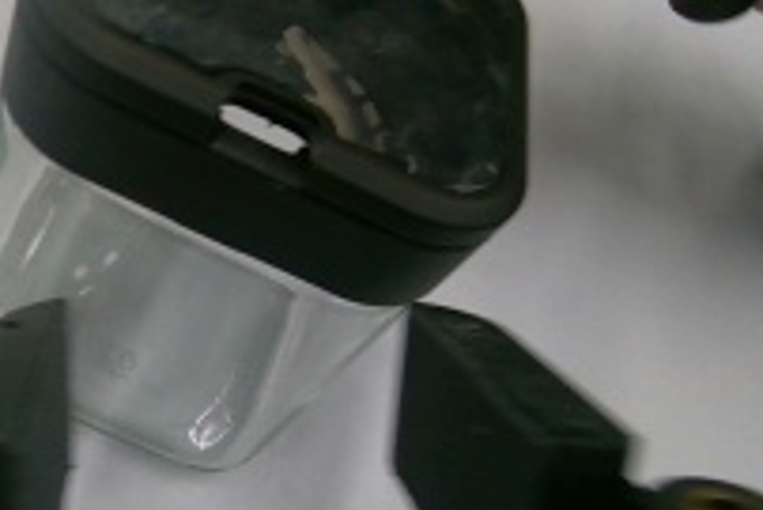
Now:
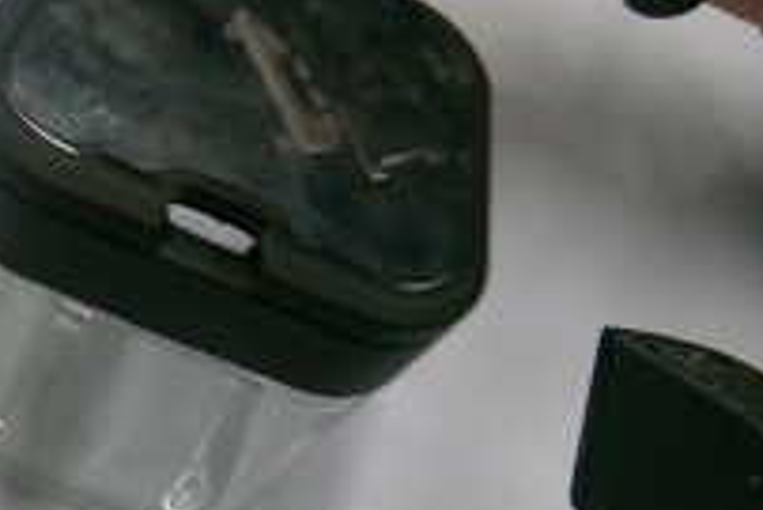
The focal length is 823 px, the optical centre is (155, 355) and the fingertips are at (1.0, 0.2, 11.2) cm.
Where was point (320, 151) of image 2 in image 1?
[368, 63]
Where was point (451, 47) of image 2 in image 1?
out of view
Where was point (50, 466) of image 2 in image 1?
[83, 393]
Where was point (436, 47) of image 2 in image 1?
out of view
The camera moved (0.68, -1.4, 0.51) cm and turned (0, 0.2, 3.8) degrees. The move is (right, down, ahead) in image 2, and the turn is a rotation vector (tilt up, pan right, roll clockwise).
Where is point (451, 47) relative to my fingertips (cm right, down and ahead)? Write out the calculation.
In image 1: out of view, so can't triangulate
Depth ≈ 13.5 cm
Right of the camera = (x - centre x) * depth / focal length = (451 - 155) * 13.5 / 823 = 4.9 cm
Down from the camera = (y - centre y) * depth / focal length = (47 - 355) * 13.5 / 823 = -5.1 cm
Offset = (right, down, depth) - fingertips = (4.9, -5.1, 13.5) - (1.0, 0.2, 11.2) = (3.9, -5.3, 2.3) cm
Would closing now pinch that exact spot? no
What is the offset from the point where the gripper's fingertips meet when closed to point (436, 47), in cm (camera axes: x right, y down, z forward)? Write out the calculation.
In image 1: out of view, so can't triangulate
Depth ≈ 13.4 cm
Right of the camera = (x - centre x) * depth / focal length = (436 - 155) * 13.4 / 823 = 4.6 cm
Down from the camera = (y - centre y) * depth / focal length = (47 - 355) * 13.4 / 823 = -5.0 cm
Offset = (right, down, depth) - fingertips = (4.6, -5.0, 13.4) - (1.0, 0.2, 11.2) = (3.6, -5.2, 2.2) cm
Would closing now pinch that exact spot? no
